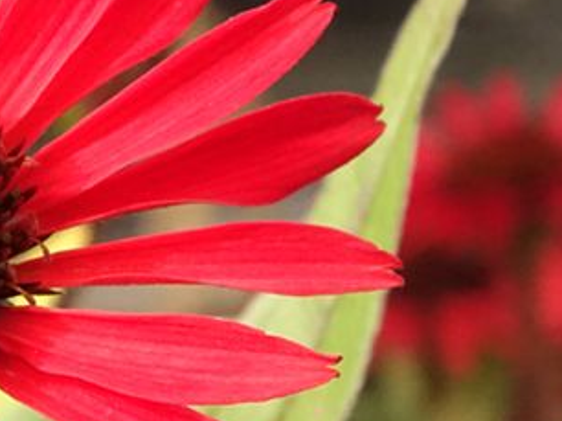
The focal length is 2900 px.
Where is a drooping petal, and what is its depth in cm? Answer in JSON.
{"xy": [226, 261], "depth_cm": 25.8}
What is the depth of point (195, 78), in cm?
26.4
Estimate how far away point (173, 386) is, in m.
0.255
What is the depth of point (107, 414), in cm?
25.6
